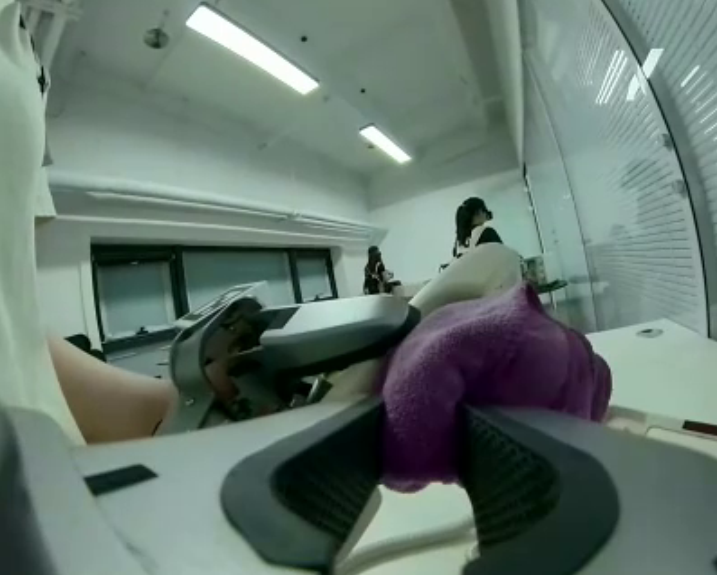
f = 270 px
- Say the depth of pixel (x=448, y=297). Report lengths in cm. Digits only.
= 15
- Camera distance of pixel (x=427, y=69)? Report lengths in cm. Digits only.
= 272
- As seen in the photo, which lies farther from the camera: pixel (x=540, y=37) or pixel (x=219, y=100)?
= pixel (x=219, y=100)
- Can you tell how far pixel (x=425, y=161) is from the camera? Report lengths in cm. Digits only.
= 466
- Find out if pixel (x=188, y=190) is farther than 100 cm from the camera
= yes
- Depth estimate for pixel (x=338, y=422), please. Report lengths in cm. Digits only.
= 8
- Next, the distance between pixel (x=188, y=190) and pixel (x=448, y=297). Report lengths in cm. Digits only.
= 311
